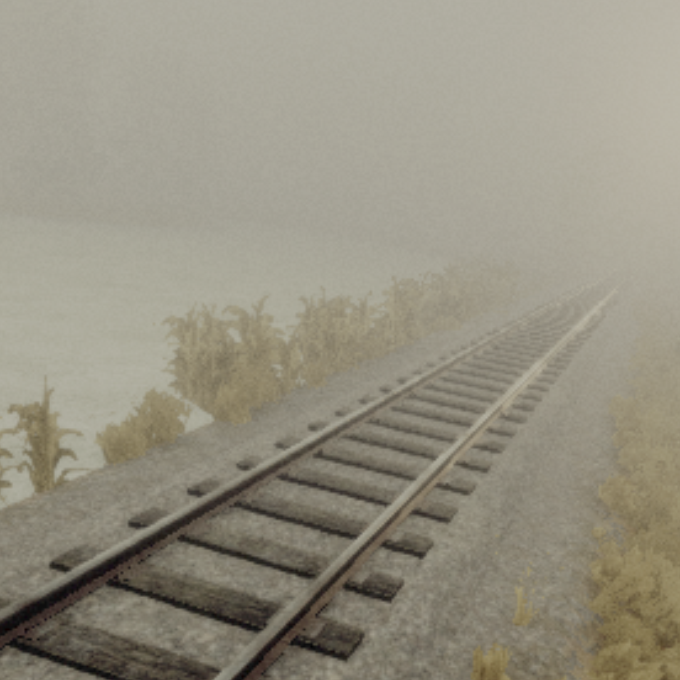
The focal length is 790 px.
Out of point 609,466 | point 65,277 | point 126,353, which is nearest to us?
point 609,466

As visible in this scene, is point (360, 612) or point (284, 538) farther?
point (284, 538)

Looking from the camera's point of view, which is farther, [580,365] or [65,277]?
[65,277]

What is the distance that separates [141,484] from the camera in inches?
331

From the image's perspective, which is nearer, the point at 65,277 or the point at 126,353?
the point at 126,353

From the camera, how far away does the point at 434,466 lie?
9.04m

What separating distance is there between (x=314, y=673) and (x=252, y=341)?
8.36 metres

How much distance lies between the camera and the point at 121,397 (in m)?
14.4

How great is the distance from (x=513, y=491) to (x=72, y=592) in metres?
5.64

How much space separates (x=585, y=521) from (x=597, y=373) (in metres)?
10.5

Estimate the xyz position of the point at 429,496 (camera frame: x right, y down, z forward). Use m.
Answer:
(1.03, 1.80, 8.71)

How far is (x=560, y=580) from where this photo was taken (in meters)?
7.31

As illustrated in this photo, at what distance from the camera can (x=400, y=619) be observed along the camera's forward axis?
5907 mm

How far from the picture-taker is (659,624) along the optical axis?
276 inches

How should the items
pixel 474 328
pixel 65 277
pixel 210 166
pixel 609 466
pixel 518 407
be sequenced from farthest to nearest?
pixel 210 166 > pixel 65 277 > pixel 474 328 > pixel 518 407 > pixel 609 466

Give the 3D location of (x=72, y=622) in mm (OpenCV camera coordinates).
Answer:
(-1822, 1943, 5255)
